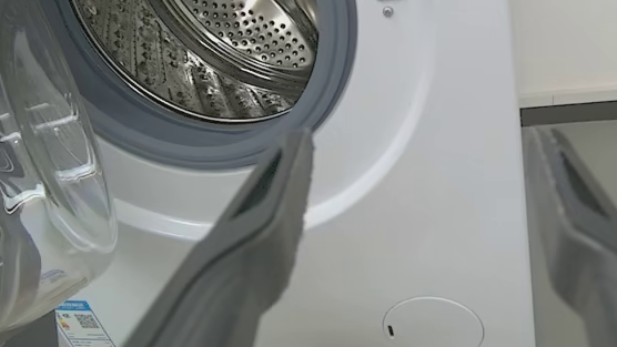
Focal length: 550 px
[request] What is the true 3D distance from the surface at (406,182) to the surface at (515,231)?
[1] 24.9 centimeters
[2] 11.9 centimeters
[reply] [2] 11.9 centimeters
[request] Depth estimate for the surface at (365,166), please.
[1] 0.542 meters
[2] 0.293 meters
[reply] [1] 0.542 meters
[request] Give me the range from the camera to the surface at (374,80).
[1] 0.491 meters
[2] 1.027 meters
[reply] [1] 0.491 meters
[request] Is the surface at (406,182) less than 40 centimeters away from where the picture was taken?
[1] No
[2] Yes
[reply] [1] No
